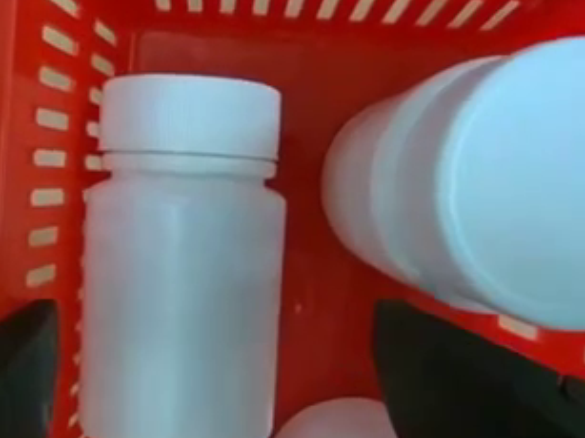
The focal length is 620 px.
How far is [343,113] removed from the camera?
0.153m

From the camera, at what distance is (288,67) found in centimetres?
15.1

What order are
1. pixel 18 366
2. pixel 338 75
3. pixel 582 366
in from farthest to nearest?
pixel 338 75 → pixel 582 366 → pixel 18 366

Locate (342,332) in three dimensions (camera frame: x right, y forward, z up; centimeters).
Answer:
(1.1, 15.8, -2.8)

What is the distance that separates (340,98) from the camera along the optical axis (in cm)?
15.3

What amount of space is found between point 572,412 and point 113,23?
0.363 feet

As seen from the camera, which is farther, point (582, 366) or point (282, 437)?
point (282, 437)

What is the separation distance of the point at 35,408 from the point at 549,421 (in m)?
0.065

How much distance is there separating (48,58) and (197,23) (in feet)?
0.163

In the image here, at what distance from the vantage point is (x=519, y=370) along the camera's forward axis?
3.34 inches

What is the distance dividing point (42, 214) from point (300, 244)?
2.69 inches

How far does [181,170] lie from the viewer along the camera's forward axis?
0.108 m

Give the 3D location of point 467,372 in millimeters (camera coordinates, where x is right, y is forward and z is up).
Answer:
(22, 86, -20)

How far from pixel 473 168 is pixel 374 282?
7.1cm

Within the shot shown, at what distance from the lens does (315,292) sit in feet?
0.511

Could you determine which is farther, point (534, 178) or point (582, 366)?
point (582, 366)

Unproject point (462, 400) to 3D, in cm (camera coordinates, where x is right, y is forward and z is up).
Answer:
(2.2, 8.7, -2.4)

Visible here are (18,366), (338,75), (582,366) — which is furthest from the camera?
(338,75)

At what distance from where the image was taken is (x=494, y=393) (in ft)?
0.265

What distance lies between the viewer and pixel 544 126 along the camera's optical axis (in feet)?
0.297

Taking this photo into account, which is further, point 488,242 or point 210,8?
point 210,8

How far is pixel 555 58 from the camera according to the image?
9.0cm
